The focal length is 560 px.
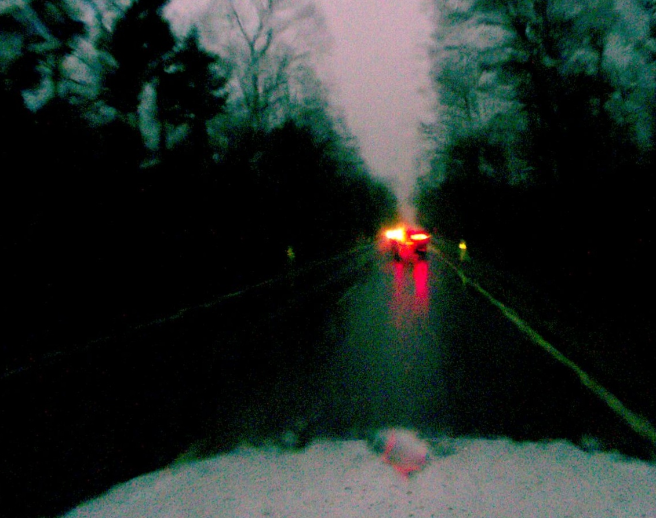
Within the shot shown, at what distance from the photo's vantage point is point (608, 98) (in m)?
22.1

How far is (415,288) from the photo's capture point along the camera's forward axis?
29145mm

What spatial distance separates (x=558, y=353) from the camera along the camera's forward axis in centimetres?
668

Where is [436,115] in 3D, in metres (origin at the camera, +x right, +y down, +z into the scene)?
(6.74, -8.89, 34.43)

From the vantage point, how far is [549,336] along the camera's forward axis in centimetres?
773

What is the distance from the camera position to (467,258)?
26.4 m

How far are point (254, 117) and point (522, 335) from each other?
38612 millimetres

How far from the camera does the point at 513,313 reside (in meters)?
9.75

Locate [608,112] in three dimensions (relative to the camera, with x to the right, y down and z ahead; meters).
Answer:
(11.73, -6.07, 22.02)

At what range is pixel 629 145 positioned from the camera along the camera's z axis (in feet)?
69.9

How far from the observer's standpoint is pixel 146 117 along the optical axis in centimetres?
2558

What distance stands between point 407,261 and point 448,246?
3313 millimetres

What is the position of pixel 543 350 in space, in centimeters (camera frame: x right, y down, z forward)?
(282, 119, 713)

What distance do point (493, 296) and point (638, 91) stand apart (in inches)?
440

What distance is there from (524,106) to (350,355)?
30.8 m

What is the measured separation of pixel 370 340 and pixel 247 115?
126 feet

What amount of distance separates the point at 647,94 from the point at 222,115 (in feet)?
75.1

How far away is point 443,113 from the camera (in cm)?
3415
